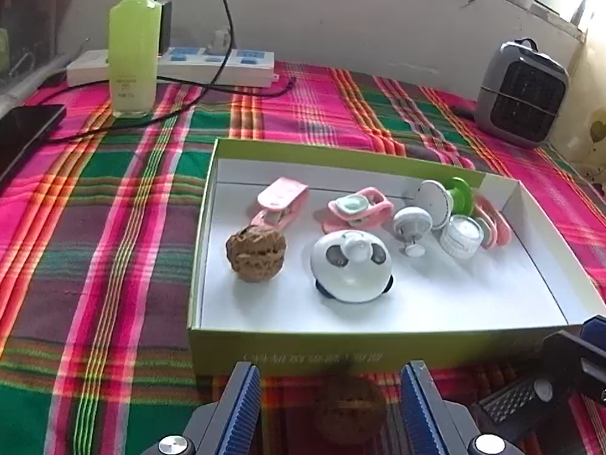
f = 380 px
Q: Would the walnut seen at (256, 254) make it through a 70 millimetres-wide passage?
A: yes
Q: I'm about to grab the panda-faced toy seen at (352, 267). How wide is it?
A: 4 centimetres
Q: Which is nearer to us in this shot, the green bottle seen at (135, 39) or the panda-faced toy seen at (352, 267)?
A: the panda-faced toy
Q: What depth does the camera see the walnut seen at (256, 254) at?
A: 18 centimetres
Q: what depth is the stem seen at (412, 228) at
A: 24 centimetres
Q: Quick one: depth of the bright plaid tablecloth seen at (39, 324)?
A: 15 centimetres
